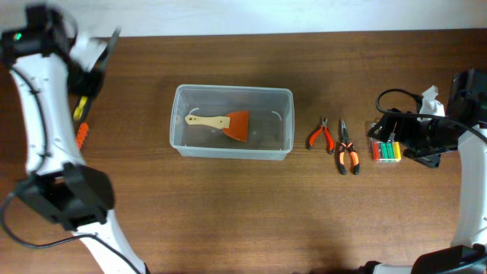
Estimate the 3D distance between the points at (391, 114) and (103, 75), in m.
0.58
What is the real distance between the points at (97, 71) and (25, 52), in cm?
19.3
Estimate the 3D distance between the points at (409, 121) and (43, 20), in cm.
67.2
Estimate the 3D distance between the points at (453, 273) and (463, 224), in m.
0.07
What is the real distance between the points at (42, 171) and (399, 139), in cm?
58.9
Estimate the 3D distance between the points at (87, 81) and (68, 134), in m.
0.22
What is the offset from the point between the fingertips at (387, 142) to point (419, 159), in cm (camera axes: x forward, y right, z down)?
-7.8, 3.0, 3.1
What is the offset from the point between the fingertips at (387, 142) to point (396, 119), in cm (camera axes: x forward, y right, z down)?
-8.1, -1.6, -4.6
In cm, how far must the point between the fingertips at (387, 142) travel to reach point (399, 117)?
9.6
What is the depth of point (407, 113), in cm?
65.8
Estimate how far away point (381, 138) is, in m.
0.67
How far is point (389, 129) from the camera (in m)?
0.67
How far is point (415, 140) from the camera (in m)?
0.64
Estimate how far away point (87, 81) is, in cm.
69.2
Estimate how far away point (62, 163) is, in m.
0.48
